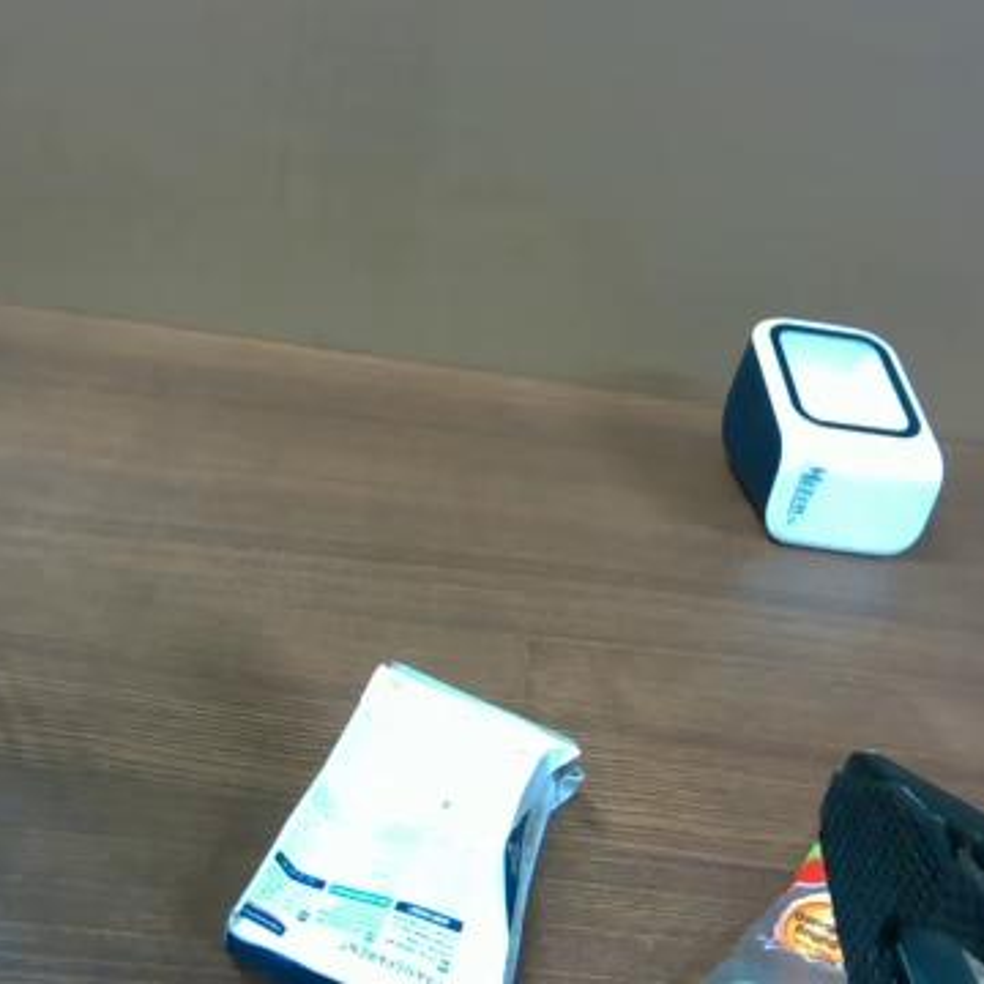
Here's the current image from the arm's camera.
TCP correction for the white packet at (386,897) ... right 0 in / down 6 in
axial distance tip to the white packet ... 4 in
